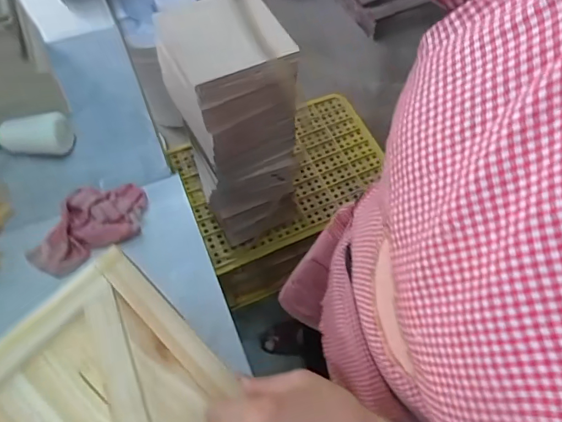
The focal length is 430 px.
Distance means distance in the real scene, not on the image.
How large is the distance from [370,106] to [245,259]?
3.342 ft

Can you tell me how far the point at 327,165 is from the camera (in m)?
1.218

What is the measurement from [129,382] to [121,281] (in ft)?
0.272

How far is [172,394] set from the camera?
35.2cm

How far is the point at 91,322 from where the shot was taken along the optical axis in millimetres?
373

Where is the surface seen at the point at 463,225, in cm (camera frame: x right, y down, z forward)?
(7.3, 0.6, 16.8)

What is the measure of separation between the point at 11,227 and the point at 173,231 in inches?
9.53

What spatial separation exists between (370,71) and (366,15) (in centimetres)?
23.3

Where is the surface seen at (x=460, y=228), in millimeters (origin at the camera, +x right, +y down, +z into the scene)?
(73, 7, 169)

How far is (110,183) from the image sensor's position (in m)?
0.735

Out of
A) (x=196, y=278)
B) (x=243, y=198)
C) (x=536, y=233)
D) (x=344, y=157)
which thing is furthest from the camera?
(x=344, y=157)

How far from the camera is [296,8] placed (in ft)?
6.608

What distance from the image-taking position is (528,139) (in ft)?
0.495

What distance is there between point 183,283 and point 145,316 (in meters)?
0.266

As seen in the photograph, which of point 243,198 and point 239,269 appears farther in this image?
point 239,269

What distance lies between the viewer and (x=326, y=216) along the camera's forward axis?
1137 millimetres

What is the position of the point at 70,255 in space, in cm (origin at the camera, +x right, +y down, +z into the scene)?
(-30.5, 6.5, 65.6)

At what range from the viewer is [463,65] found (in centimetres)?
17.9

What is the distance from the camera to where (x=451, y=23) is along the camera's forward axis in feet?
0.630

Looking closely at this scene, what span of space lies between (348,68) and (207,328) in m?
1.530

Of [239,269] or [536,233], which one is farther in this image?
[239,269]

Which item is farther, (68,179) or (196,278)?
(68,179)

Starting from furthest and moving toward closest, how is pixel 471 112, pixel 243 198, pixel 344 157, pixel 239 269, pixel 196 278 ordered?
pixel 344 157
pixel 239 269
pixel 243 198
pixel 196 278
pixel 471 112
